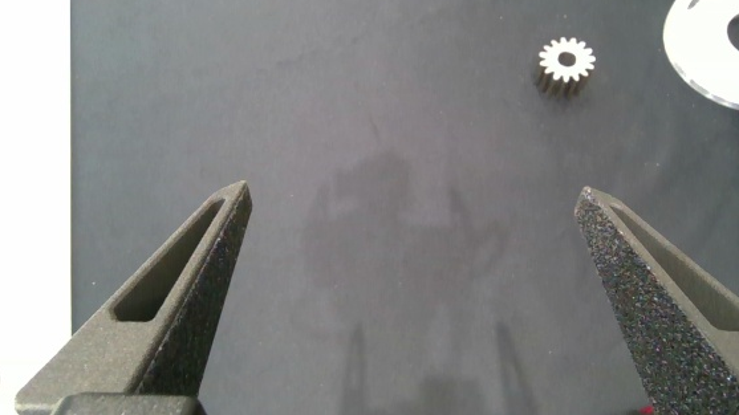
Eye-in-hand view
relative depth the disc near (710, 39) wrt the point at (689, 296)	25.9 cm.
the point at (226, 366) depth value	32.4 cm.
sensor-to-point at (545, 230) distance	32.4 cm.
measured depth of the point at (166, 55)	42.6 cm.
